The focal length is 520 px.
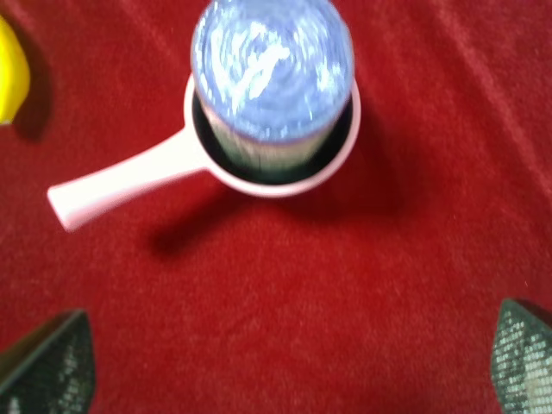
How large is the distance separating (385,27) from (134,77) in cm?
15.3

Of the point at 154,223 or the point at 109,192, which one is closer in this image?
the point at 109,192

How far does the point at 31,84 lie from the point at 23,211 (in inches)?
2.95

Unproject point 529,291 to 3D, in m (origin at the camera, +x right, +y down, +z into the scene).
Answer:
(0.149, 0.047, 0.307)

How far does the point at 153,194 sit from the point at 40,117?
8.0cm

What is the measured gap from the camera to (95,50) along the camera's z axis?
1.016ft

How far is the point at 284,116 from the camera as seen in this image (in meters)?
0.194

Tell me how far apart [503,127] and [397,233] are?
9.0cm

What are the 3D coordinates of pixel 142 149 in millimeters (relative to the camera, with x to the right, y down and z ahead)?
(-78, -36, 308)

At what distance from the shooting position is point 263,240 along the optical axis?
30.6 cm

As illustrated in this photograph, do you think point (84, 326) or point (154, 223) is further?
point (154, 223)

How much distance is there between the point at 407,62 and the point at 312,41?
5.49 inches

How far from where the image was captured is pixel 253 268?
30.5cm

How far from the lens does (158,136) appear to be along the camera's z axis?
308 mm

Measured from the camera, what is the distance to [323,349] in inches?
11.96

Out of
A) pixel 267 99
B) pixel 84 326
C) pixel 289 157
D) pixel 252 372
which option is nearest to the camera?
pixel 84 326

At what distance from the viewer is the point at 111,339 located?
0.110m

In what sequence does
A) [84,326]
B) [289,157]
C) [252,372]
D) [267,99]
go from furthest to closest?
1. [252,372]
2. [289,157]
3. [267,99]
4. [84,326]

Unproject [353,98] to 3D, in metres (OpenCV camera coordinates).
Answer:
(0.039, -0.055, 0.255)

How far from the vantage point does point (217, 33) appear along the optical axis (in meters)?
0.194

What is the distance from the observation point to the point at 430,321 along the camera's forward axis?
30.5 cm

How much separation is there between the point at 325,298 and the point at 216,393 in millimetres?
83
